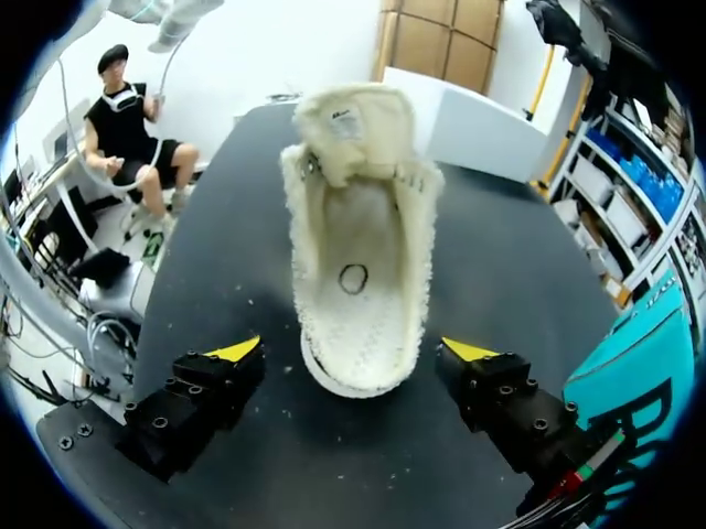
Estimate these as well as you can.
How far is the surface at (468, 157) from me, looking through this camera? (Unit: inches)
14.6
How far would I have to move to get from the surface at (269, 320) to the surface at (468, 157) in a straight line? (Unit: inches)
16.7
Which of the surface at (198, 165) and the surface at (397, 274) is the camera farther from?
surface at (198, 165)
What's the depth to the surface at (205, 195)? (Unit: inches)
9.7
